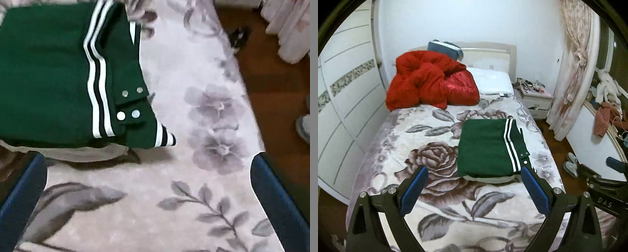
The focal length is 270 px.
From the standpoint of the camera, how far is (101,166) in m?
0.727

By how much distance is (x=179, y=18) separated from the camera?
1.044 m

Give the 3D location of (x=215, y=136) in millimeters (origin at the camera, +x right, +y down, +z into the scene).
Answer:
(184, 35, 824)

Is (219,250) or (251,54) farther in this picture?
(251,54)

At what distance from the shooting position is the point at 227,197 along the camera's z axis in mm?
738

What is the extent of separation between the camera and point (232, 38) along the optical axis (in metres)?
1.773

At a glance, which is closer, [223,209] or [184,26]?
[223,209]

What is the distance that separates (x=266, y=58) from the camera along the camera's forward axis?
5.873 feet

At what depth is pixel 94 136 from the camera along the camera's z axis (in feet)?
1.788

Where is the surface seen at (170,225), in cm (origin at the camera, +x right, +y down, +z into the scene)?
(4.1, 25.9, 68.1)

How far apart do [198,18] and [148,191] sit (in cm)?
73.5

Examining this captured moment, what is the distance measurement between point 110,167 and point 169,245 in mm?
259

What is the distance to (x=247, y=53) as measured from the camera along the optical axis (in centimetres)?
178.5

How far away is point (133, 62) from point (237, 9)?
167.2 cm

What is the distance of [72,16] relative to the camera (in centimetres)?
62.9

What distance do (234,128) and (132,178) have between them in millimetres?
357

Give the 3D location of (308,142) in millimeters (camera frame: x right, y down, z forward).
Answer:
(906, 127, 1456)

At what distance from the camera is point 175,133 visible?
81.0 centimetres

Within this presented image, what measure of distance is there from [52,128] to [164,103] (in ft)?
1.336

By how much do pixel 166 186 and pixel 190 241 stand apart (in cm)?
16.4

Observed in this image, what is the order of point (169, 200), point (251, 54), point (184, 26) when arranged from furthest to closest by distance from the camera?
point (251, 54)
point (184, 26)
point (169, 200)

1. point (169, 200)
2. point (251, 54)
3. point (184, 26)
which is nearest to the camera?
point (169, 200)

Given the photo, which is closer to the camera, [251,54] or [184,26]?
[184,26]
